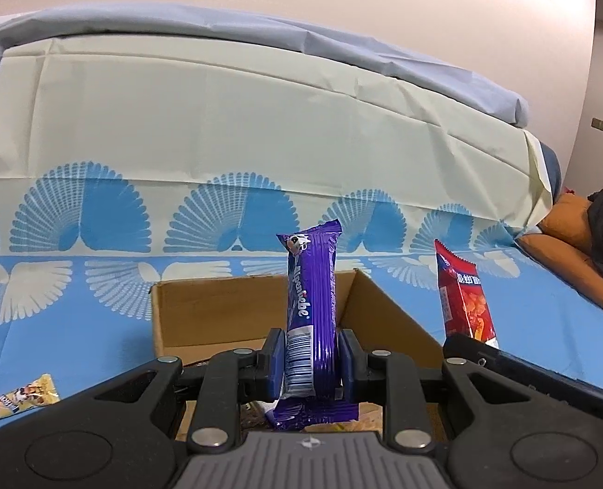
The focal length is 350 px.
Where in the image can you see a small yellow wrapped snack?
[16, 399]

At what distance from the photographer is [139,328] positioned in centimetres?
46.7

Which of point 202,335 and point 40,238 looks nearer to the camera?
point 202,335

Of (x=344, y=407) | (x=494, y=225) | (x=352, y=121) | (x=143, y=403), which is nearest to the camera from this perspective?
(x=143, y=403)

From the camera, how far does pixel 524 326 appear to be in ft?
2.149

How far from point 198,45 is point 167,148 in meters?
0.202

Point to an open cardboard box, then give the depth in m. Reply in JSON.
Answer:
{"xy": [193, 311], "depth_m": 0.401}

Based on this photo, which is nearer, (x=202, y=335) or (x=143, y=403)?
(x=143, y=403)

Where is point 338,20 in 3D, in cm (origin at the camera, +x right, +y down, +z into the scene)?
(8.8, -56.7, 73.7)

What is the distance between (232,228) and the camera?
0.657 meters

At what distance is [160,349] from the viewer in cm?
27.6

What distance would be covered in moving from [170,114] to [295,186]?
0.287 metres

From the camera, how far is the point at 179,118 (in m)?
0.556

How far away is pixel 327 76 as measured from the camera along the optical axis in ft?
2.183

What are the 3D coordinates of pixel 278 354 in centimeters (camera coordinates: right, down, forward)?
(-0.8, 3.8, 11.6)

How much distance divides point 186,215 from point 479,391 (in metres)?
0.597

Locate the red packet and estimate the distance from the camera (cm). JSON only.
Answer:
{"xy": [465, 301], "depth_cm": 20.1}

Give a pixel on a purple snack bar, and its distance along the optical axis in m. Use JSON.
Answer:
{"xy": [315, 297], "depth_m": 0.153}

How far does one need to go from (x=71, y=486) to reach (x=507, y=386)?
0.321ft

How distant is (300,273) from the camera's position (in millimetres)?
162

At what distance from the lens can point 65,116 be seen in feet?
1.505
